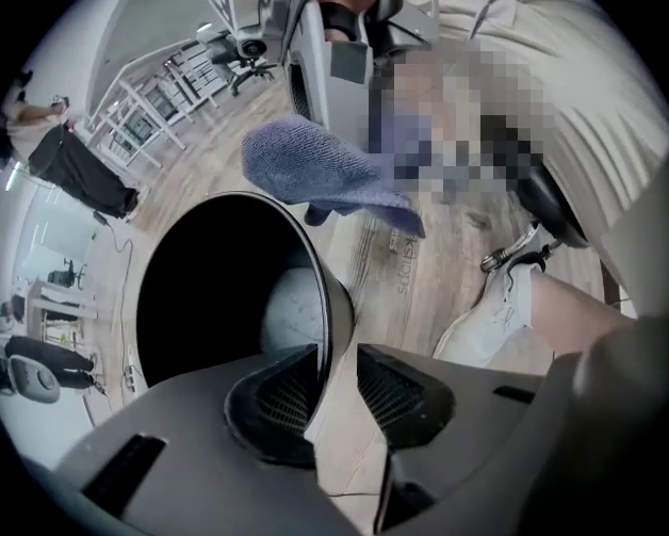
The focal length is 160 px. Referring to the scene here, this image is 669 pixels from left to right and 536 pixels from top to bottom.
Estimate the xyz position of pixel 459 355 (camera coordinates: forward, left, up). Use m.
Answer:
(0.217, -0.217, -0.154)

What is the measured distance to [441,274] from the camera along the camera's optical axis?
30.6 cm

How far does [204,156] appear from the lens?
2.097 ft

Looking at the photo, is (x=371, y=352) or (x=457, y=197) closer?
(x=371, y=352)

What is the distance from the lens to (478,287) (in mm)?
280

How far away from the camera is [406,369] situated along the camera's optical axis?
0.064 metres

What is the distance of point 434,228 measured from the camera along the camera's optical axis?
1.098 ft

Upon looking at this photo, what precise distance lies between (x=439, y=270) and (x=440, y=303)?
7.1 cm

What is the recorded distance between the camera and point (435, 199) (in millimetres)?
351

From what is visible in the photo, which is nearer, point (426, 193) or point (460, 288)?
point (460, 288)

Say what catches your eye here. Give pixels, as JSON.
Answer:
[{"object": "trash bin", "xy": [339, 311]}]

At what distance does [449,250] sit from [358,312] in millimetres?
245

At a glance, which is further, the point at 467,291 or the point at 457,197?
the point at 457,197

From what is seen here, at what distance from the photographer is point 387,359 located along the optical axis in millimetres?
77

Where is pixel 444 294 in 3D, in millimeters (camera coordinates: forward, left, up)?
(293, -229, -56)

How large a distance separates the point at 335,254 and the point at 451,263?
10.28 inches

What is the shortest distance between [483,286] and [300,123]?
1.383ft

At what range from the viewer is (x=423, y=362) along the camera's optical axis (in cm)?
6.8
